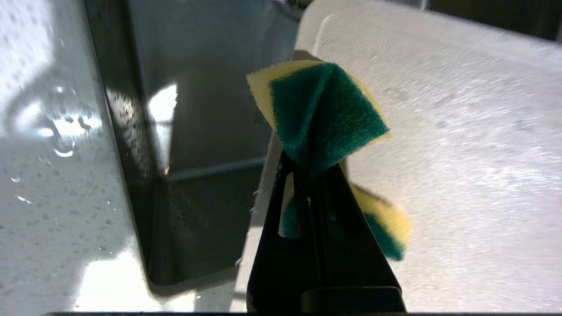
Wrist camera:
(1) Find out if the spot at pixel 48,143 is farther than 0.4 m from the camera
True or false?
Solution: False
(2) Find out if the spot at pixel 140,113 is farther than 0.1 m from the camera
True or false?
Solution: True
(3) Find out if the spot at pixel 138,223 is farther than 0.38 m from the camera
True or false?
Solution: False
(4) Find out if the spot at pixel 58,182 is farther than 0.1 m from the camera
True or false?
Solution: True
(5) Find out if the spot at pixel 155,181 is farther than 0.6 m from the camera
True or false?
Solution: False
